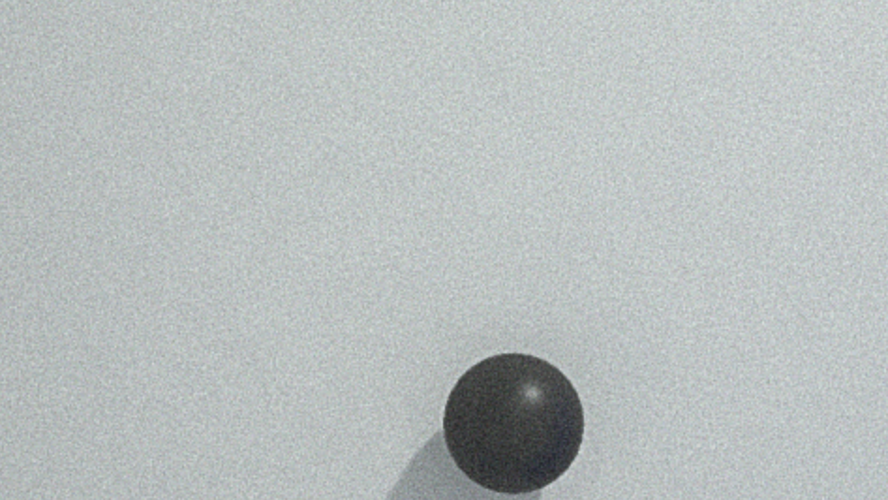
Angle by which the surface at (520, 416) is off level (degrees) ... 7 degrees
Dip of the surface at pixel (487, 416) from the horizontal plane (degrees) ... 22 degrees
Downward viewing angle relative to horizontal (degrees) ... 81 degrees
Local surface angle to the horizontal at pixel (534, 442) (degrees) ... 23 degrees
